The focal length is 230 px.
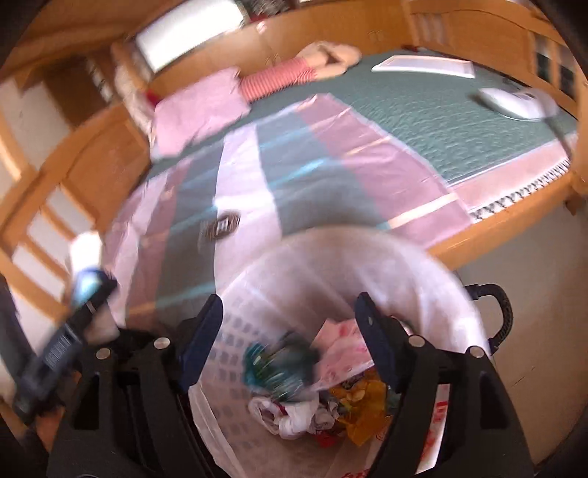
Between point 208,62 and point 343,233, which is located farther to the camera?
point 208,62

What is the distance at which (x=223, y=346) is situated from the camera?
0.250 metres

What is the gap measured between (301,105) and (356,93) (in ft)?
0.674

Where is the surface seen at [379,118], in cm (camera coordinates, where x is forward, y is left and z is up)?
(49.6, -23.0, 31.1)

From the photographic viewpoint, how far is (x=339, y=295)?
284 mm

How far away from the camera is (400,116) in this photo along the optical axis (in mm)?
475

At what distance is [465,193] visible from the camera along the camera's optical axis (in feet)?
0.933

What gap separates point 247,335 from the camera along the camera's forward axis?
0.277 m

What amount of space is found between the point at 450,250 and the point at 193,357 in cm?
33.3

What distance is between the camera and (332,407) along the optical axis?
0.675 feet

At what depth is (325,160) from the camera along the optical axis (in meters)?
0.450

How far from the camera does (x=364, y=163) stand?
1.314 feet

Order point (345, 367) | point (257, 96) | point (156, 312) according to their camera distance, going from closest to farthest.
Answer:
point (345, 367) < point (156, 312) < point (257, 96)

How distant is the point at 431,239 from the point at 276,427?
1.061 feet

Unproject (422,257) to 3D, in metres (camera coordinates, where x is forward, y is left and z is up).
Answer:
(0.166, -0.110, -0.016)

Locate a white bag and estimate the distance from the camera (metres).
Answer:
[331,265], 0.252 metres

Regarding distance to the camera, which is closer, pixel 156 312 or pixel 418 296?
pixel 418 296

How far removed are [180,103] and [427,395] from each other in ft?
4.450

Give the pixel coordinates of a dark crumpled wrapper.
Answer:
(279, 364)
